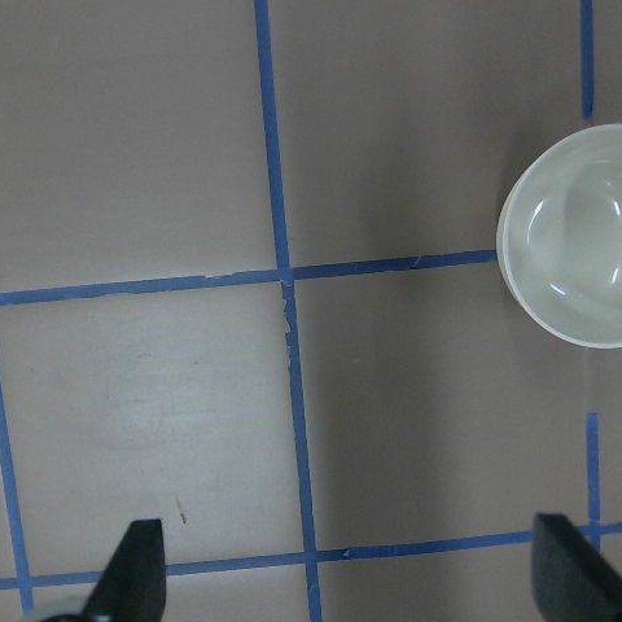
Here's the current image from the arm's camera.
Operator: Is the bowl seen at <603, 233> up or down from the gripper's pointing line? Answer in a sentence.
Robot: To aim directly at the bowl seen at <603, 233>, the end effector must shift, in its own frame, up.
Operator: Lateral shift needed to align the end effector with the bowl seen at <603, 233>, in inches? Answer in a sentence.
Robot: The lateral offset of the bowl seen at <603, 233> from the gripper fingertips is 8.6 in right.
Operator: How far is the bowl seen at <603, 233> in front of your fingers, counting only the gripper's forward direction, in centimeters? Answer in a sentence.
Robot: To be level with the bowl seen at <603, 233>, the gripper must still advance 31.3 cm.
